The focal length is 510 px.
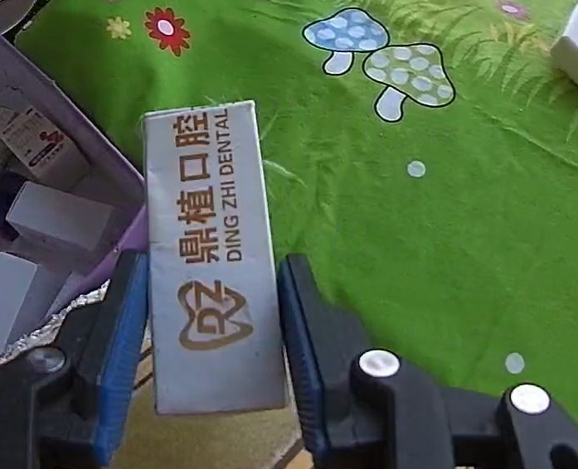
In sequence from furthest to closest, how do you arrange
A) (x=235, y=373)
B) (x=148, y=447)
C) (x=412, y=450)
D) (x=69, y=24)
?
(x=69, y=24) → (x=148, y=447) → (x=235, y=373) → (x=412, y=450)

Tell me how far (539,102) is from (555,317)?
0.13m

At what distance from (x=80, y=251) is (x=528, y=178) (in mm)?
286

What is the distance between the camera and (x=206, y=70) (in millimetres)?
293

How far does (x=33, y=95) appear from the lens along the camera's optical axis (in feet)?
1.22

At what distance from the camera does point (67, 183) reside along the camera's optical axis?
37.4 cm

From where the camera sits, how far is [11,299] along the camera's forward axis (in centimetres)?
28.2

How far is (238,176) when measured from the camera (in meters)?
0.12

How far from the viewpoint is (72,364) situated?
80mm

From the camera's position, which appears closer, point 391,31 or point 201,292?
point 201,292

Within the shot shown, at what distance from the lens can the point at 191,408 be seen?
0.356ft

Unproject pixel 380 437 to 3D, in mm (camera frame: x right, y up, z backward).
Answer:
(15, -33, -77)

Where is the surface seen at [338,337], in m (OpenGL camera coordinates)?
(0.010, -0.020, -0.095)

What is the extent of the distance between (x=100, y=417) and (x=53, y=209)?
0.970ft

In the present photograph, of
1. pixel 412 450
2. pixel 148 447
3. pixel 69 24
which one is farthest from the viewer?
pixel 69 24

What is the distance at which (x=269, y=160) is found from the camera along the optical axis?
266 millimetres

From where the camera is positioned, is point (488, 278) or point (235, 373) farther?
point (488, 278)

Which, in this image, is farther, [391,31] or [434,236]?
[391,31]

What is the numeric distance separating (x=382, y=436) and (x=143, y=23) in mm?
288

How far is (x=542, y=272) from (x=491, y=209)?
4.3cm

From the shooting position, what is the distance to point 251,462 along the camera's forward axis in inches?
5.89

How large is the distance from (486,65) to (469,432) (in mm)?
266

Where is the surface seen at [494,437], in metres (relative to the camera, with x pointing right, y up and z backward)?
(0.035, -0.035, -0.076)
